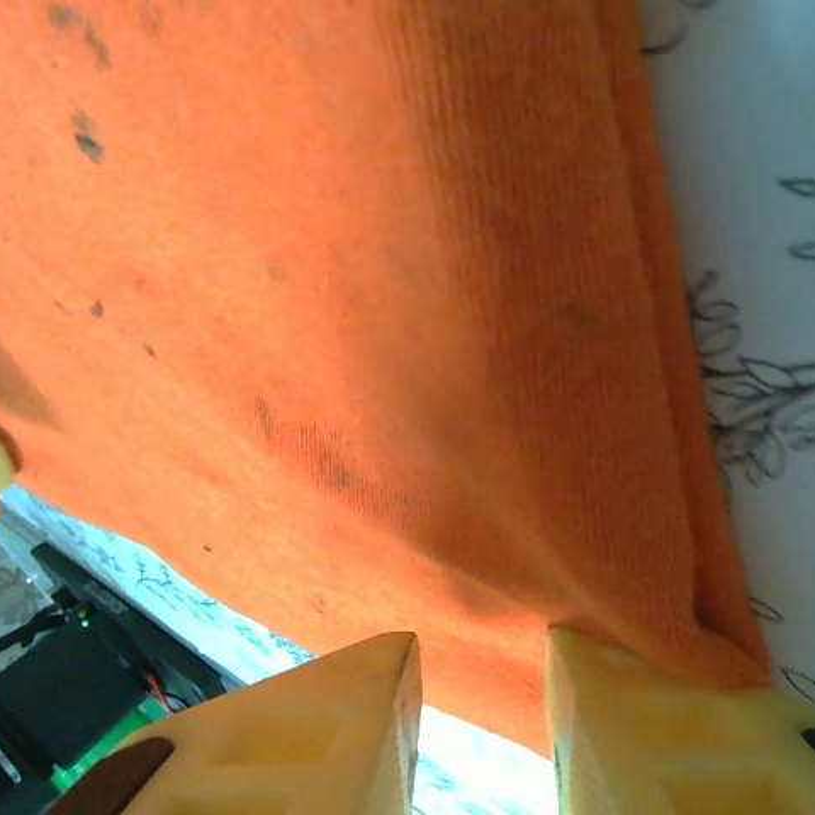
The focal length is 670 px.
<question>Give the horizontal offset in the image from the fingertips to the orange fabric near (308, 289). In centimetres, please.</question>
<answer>left: 2.0cm</answer>
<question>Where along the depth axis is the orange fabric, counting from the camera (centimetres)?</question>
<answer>7.5cm</answer>
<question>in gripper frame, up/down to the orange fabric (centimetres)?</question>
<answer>up: 5.2cm</answer>
